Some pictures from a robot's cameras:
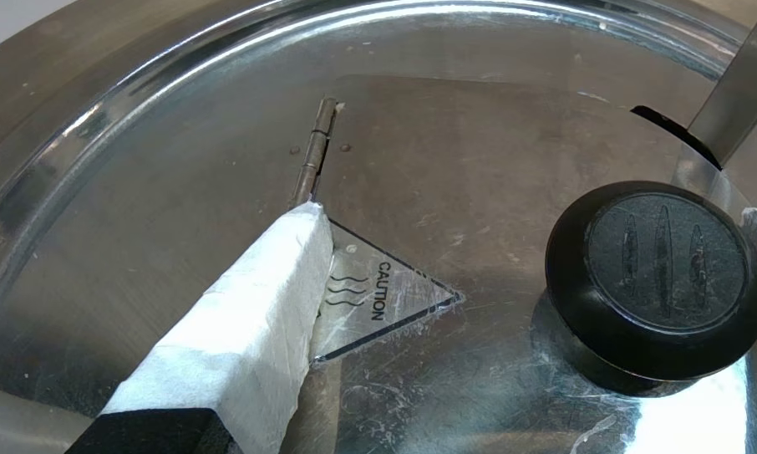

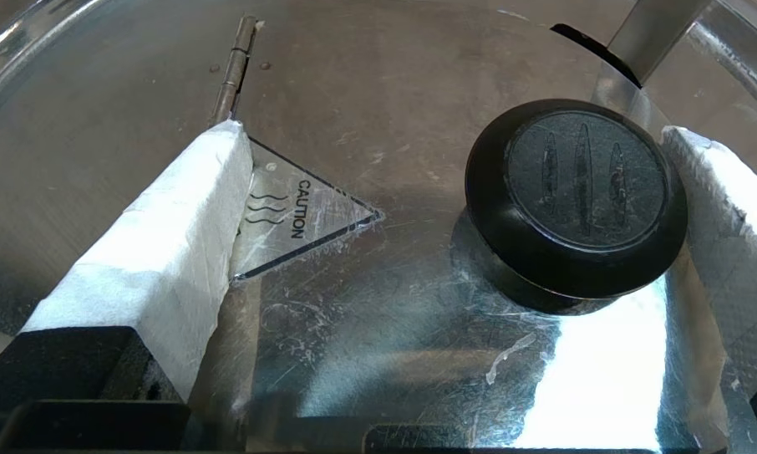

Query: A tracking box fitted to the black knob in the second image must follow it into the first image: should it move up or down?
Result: down
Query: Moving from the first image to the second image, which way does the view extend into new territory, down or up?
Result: down
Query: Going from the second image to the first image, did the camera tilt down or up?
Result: up
